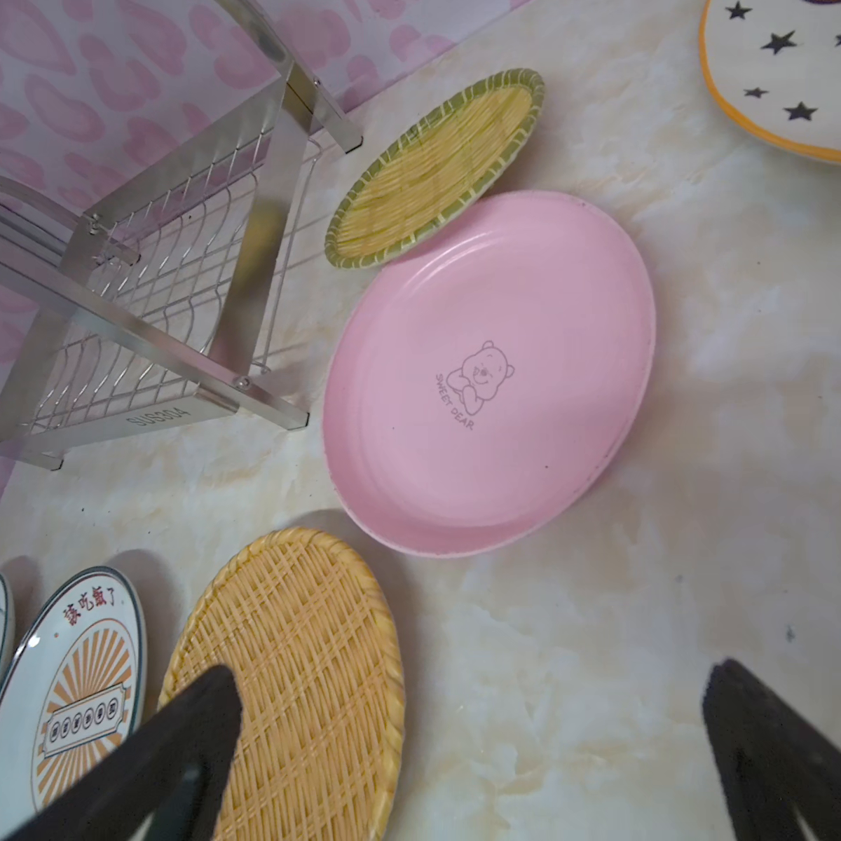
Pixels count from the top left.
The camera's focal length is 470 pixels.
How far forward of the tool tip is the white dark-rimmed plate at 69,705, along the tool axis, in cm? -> 16.5 cm
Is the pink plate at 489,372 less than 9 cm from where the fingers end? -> no
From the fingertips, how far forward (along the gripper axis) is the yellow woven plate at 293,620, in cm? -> 13.2 cm
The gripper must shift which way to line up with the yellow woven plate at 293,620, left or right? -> left
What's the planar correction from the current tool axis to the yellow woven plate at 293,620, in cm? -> 10.2 cm left and 12.8 cm down
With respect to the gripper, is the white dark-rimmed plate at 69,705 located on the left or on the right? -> left
